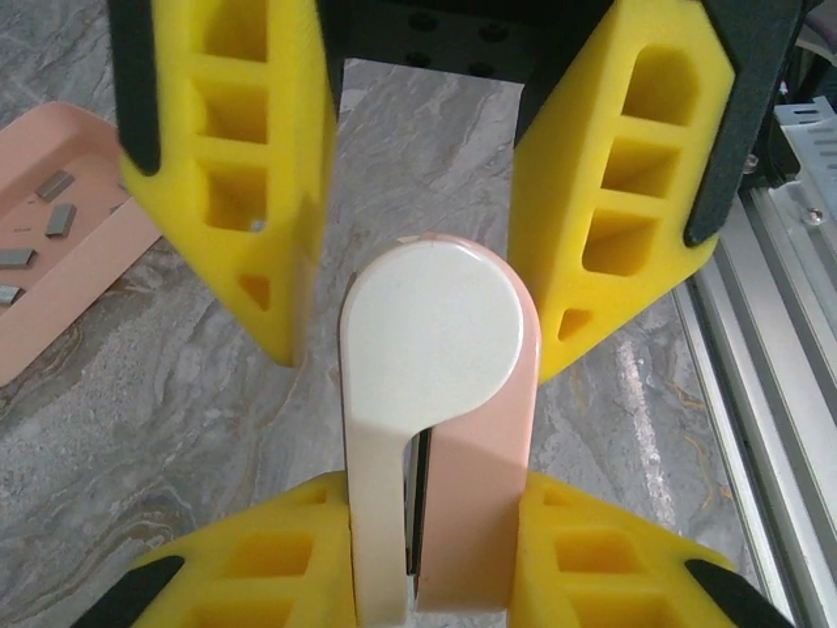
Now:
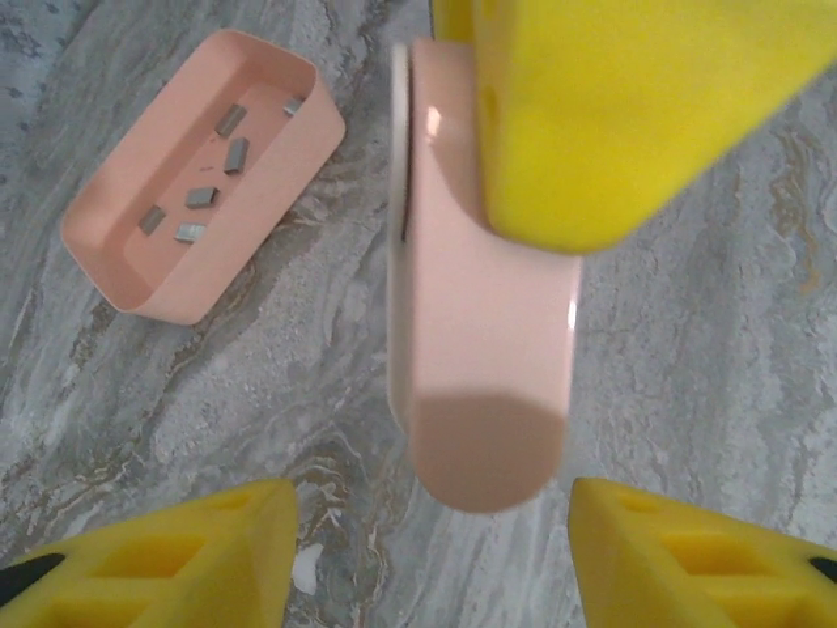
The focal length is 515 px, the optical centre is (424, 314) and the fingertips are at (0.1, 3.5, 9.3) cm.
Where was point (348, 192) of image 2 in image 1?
[184, 264]
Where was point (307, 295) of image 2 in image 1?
[138, 357]
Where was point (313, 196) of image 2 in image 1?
[147, 266]
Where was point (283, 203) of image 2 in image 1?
[115, 270]
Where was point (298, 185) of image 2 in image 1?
[133, 255]
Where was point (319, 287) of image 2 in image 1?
[151, 350]
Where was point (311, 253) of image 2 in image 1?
[144, 318]
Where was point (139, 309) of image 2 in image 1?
out of view
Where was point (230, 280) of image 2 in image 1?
[48, 343]
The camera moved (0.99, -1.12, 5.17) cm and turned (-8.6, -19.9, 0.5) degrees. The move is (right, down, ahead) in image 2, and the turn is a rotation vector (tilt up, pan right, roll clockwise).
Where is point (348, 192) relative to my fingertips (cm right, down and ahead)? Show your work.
Same point in image 1: (184, 264)
Lens distortion: small, but the point shifts too little to triangulate reliably
Depth ≈ 30.9 cm
Right of the camera = (x - centre x) · depth / focal length = (348 - 424) · 30.9 / 515 = -4.6 cm
Down from the camera = (y - centre y) · depth / focal length = (192 - 314) · 30.9 / 515 = -7.3 cm
From the fingertips = (right, down, depth) - fingertips = (-4.6, -7.3, 30.9) - (0.1, 3.5, 9.3) = (-4.7, -10.8, 21.6) cm
Would the fingertips close on that exact spot? no
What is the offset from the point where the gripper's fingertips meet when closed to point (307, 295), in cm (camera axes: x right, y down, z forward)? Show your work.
Same point in image 1: (138, 357)
Lens distortion: small, but the point shifts too little to triangulate reliably
Depth ≈ 29.4 cm
Right of the camera = (x - centre x) · depth / focal length = (307 - 424) · 29.4 / 515 = -6.7 cm
Down from the camera = (y - centre y) · depth / focal length = (295 - 314) · 29.4 / 515 = -1.1 cm
From the fingertips = (right, down, depth) - fingertips = (-6.7, -1.1, 29.4) - (0.1, 3.5, 9.3) = (-6.8, -4.6, 20.1) cm
Would the fingertips close on that exact spot? no
